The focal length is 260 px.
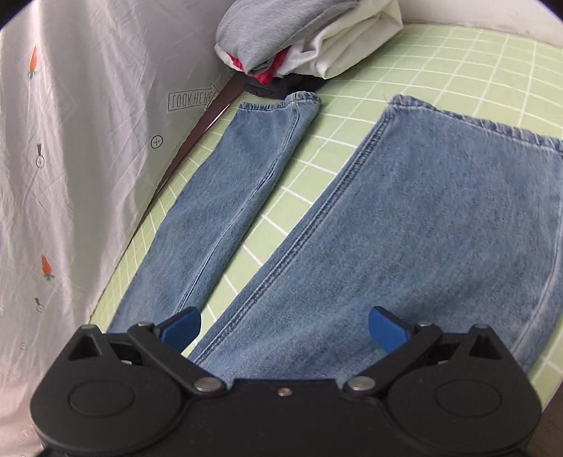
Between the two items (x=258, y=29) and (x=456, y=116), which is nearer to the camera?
(x=456, y=116)

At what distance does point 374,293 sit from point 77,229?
2.059 ft

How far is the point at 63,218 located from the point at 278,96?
534 mm

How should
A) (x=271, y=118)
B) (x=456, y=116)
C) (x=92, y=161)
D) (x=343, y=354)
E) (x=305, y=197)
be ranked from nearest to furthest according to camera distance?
(x=343, y=354)
(x=456, y=116)
(x=305, y=197)
(x=271, y=118)
(x=92, y=161)

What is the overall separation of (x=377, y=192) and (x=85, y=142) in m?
0.557

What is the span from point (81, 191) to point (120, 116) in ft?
0.608

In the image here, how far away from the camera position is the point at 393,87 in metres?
0.260

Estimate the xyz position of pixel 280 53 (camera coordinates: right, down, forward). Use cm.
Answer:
(-0.8, -26.0, 29.0)

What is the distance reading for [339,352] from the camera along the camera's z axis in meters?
0.160

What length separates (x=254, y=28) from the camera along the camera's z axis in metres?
0.274

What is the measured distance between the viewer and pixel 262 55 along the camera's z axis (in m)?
0.275

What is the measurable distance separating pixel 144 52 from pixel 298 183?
0.428 meters

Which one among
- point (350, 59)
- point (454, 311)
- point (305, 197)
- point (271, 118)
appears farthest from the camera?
point (271, 118)

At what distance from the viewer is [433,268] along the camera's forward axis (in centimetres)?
15.4

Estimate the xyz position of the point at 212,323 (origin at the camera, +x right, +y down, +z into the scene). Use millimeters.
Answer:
(-79, 84, 260)

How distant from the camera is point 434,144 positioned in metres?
0.190

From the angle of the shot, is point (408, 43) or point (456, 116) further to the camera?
point (408, 43)

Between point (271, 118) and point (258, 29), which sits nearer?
point (258, 29)

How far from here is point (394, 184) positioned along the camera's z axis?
198 millimetres

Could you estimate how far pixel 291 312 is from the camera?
20.4 cm

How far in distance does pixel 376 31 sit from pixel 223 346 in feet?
1.508

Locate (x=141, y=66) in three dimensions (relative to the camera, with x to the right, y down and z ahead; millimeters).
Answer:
(-283, -345, 364)

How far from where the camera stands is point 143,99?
1.320 feet
